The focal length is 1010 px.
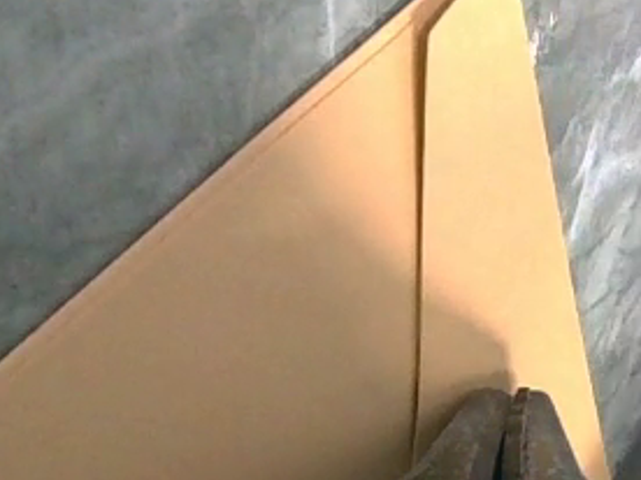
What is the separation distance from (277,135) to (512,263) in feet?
0.169

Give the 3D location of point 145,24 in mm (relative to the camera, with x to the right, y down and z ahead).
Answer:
(-14, -18, 89)

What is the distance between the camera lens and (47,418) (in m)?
0.092

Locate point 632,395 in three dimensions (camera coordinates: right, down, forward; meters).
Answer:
(0.064, 0.032, 0.197)

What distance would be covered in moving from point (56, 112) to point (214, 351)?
2.9cm

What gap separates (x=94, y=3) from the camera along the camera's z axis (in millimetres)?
85

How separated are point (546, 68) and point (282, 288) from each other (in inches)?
2.03

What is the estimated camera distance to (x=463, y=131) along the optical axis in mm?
123

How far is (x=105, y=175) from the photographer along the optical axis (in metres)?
0.091

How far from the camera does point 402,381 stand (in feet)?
0.428

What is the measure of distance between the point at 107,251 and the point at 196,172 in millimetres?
11

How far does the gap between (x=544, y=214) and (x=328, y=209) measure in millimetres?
46

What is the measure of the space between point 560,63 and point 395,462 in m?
0.059

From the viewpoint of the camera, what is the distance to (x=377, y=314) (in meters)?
0.121

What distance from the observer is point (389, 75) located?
0.111 m

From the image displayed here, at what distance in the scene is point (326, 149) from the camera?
0.351 ft

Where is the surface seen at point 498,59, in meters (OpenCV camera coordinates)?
(0.022, -0.022, 0.124)

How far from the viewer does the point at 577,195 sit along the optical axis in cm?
15.1
